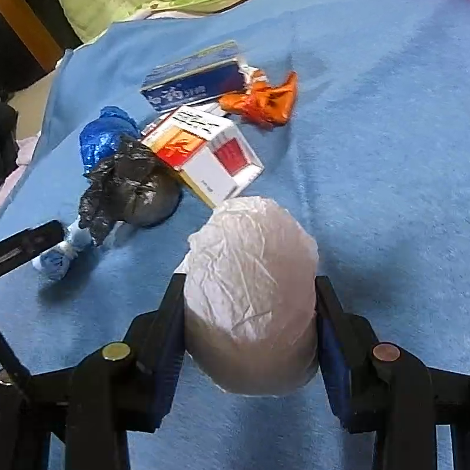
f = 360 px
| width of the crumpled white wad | 38 millimetres |
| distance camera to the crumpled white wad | 94 millimetres |
